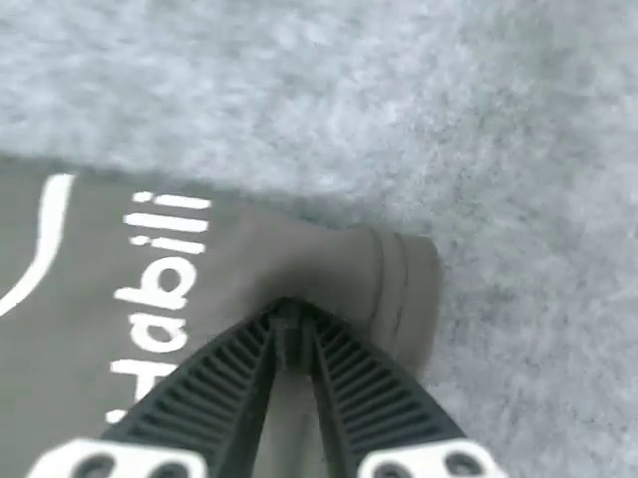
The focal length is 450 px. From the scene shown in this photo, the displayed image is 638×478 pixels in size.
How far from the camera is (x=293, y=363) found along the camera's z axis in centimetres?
12.4

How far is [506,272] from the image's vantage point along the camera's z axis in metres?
0.138

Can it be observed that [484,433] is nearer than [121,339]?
No

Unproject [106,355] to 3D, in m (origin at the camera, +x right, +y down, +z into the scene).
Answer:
(-0.059, 0.031, 0.120)

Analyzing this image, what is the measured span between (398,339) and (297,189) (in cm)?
5.1

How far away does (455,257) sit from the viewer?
0.443 ft

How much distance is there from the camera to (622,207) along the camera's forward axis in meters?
0.139

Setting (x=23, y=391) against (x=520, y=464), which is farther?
(x=520, y=464)

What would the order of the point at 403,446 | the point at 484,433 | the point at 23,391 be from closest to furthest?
the point at 403,446 < the point at 23,391 < the point at 484,433

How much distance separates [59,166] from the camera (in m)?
0.119

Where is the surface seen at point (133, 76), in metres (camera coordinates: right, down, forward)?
(-0.051, -0.043, 0.118)

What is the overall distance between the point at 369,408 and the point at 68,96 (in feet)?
0.352

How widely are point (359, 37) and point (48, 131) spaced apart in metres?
0.086

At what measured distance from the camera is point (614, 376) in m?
0.147

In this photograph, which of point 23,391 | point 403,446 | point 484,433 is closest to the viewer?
point 403,446

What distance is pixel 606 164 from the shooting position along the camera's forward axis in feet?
0.449

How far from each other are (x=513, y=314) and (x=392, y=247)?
49 millimetres

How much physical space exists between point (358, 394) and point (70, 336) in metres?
0.078

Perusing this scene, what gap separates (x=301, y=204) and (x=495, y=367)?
3.13 inches

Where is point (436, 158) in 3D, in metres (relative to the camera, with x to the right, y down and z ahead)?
(0.031, -0.024, 0.131)

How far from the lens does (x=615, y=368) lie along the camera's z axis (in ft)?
0.481

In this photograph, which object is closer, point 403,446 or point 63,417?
point 403,446

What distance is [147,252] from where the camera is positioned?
118mm
